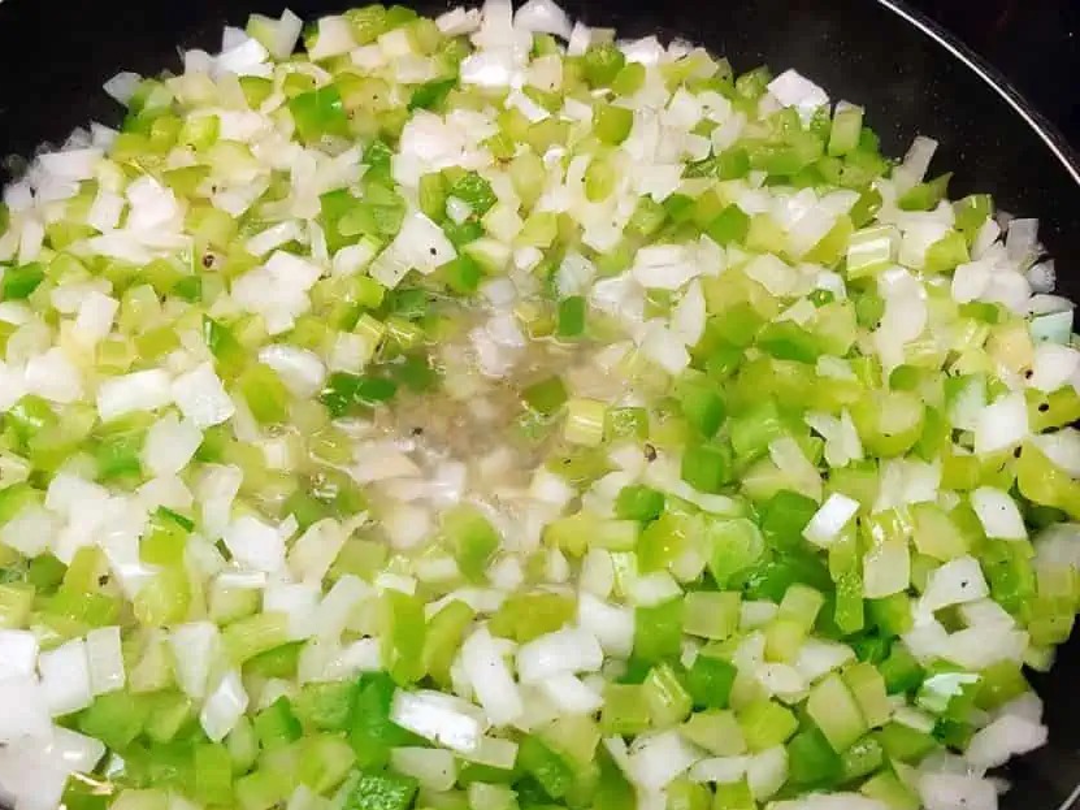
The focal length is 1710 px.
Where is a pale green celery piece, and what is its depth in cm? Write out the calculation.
Pixel: (836, 713)
Edge pixels: (823, 679), (849, 746)
Size in pixels = √((849 − 823)² + (746 − 679)²) = 72 px
Real size ≈ 1.3 cm
Depth = focal length × real size ÷ size in pixels = 1710 × 1.3 ÷ 72 = 30.9 cm
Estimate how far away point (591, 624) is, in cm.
31.7
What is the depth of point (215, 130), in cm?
38.3
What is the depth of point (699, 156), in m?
0.39
